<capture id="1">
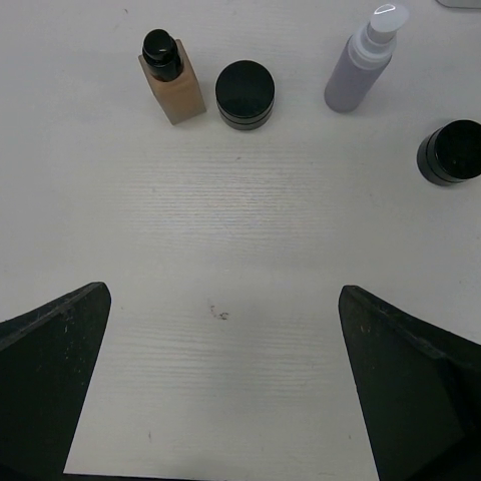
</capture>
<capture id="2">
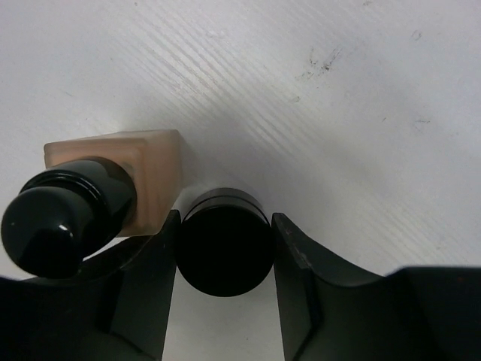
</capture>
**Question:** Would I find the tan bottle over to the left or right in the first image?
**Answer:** left

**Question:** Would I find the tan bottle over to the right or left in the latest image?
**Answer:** left

